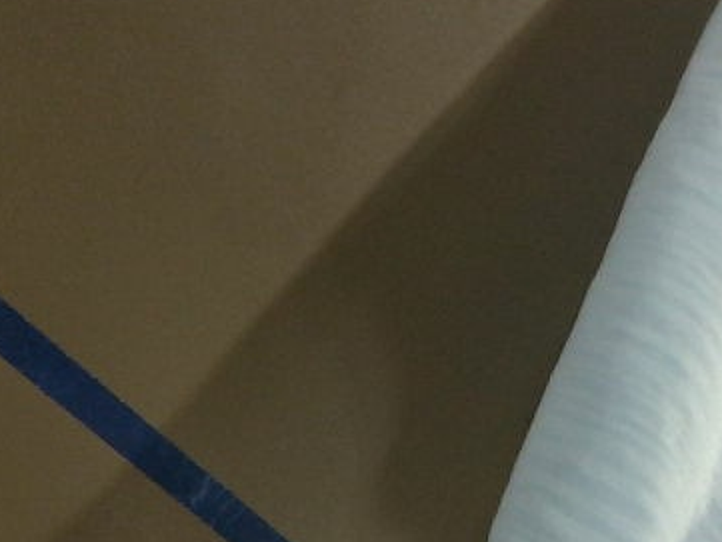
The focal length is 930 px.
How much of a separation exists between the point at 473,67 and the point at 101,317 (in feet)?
0.355

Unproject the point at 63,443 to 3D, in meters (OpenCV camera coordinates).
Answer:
(-0.070, 0.041, 0.223)

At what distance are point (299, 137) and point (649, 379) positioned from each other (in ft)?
0.325

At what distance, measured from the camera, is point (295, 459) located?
238mm

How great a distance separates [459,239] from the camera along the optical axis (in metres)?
0.239

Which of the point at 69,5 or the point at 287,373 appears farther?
the point at 287,373

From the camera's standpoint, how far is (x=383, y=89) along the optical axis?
230 millimetres

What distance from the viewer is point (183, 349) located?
0.746 feet

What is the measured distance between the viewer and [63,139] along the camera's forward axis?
214 mm

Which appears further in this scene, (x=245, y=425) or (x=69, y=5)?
(x=245, y=425)

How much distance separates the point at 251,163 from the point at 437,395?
76 millimetres

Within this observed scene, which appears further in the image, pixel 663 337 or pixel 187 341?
pixel 187 341

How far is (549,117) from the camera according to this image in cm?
24.1

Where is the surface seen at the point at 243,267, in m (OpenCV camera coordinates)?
(-0.028, -0.001, 0.228)

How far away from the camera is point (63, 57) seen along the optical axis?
21.2 centimetres

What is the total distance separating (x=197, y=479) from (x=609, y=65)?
0.149m

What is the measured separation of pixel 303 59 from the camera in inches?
8.85

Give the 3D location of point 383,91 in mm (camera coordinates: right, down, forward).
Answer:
(6, -43, 230)

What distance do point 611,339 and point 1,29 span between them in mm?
148

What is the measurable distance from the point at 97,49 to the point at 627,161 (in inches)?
5.27

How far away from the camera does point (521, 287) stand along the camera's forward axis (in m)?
0.245
